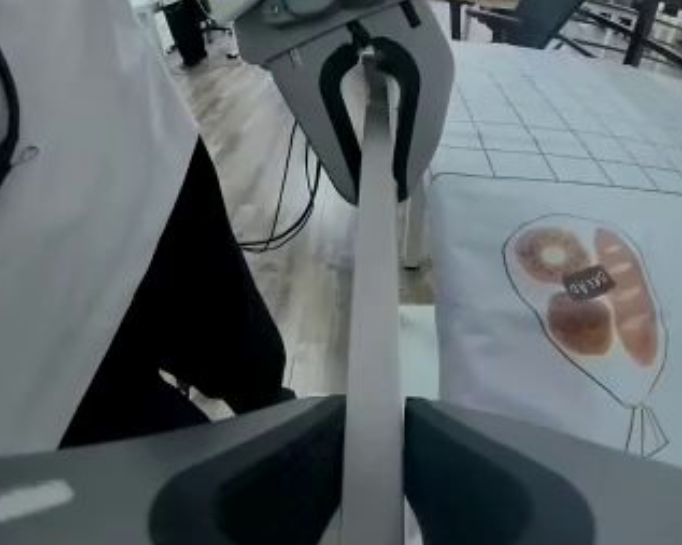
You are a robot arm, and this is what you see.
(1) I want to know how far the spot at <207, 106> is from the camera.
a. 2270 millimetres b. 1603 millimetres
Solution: a.
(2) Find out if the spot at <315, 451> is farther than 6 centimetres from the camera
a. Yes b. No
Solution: a.
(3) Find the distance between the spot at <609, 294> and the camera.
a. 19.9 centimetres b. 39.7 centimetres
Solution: a.
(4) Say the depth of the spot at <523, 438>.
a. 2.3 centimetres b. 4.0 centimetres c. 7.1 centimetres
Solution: c.
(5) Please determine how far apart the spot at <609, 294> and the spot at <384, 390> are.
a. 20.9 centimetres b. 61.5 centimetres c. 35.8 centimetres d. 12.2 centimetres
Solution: a.
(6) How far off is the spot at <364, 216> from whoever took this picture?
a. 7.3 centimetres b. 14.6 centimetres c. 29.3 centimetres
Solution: b.
